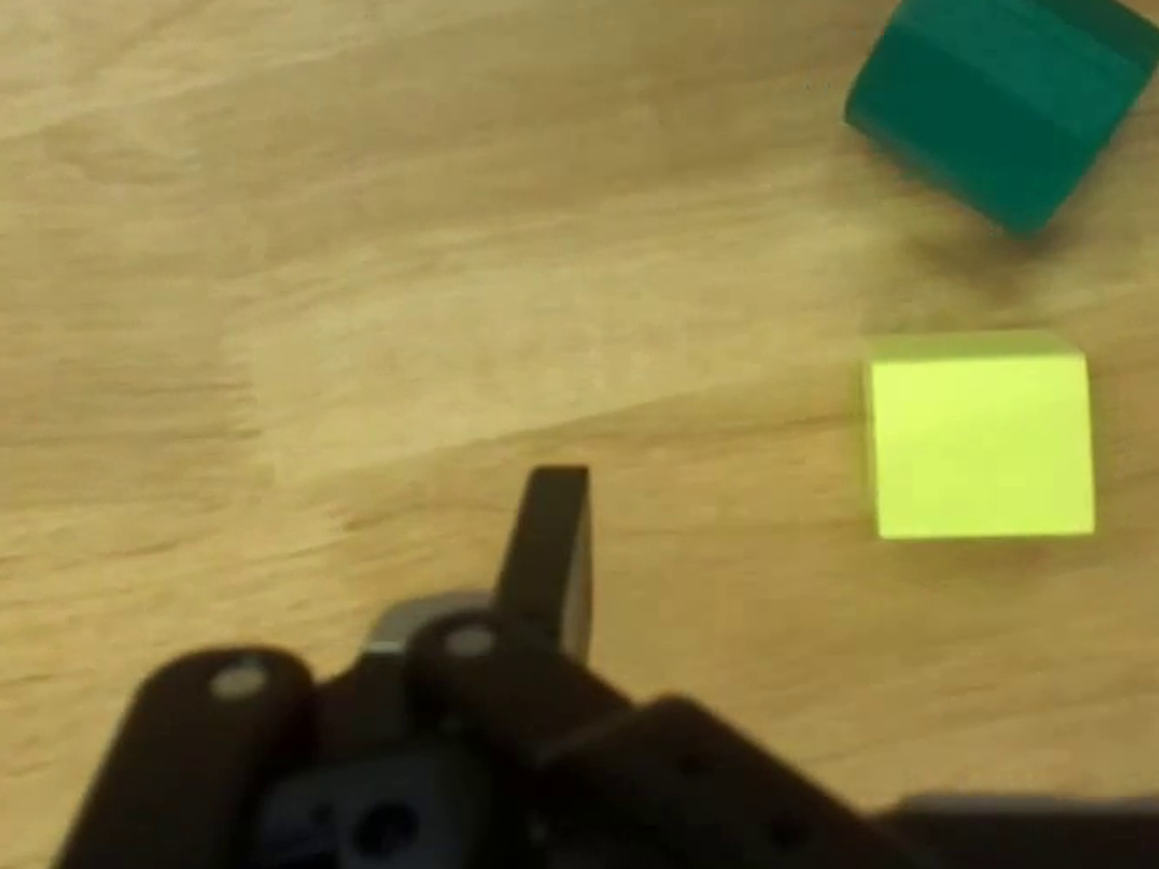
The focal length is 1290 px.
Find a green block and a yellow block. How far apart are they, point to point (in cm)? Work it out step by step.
Green block: pixel (1010, 78), depth ≈ 19.7 cm
Yellow block: pixel (983, 443), depth ≈ 20.5 cm
Offset across the image ≈ 5.6 cm
Depth offset = 20.5 − 19.7 = 0.8 cm
Total distance = √(offset across the image² + depth offset²) = √(5.6² + 0.8²) = 5.7 cm
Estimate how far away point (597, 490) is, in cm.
23.9
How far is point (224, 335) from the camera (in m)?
0.244
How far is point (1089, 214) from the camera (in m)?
0.233
